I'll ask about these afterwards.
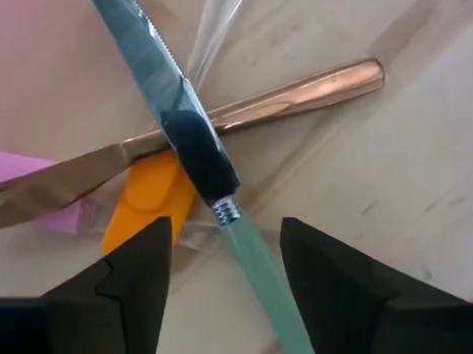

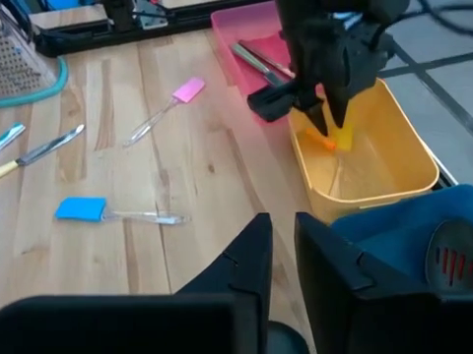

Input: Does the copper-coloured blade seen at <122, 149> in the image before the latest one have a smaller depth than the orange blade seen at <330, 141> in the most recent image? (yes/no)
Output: yes
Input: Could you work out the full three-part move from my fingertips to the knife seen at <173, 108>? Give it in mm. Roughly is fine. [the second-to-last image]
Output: left: 19, up: 35 and forward: 32
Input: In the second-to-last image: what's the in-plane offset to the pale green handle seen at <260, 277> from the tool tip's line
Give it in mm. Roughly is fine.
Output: right: 18 and down: 38
